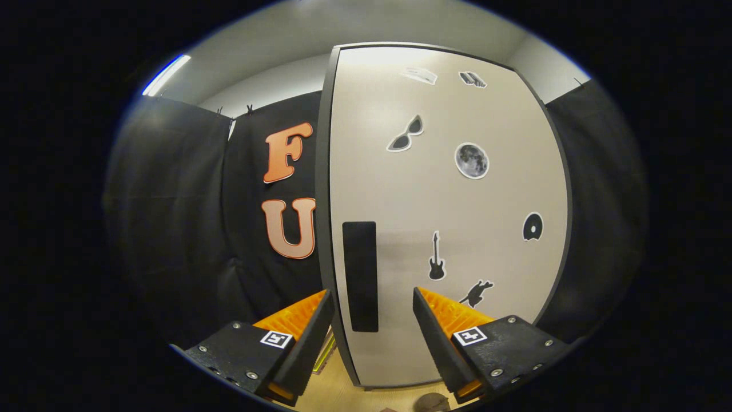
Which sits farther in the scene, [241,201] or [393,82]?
[241,201]

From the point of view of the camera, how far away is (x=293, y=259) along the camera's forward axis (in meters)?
0.732

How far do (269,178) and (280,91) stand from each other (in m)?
0.695

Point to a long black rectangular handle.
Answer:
(359, 276)

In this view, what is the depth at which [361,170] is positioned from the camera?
181mm

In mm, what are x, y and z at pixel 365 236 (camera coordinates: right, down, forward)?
(-5, 24, 170)

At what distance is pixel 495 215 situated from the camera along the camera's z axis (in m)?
0.170

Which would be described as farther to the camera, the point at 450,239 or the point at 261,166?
the point at 261,166

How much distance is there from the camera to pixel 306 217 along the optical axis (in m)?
0.705

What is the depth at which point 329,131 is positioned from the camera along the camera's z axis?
0.184m

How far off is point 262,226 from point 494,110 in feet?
2.999

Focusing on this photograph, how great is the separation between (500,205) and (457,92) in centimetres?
16.7

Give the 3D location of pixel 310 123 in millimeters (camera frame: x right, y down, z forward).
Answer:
(-283, -485, 752)

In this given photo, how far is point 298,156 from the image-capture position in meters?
0.741

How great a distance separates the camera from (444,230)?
0.576ft

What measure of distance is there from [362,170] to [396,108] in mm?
92

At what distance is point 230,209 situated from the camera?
749mm
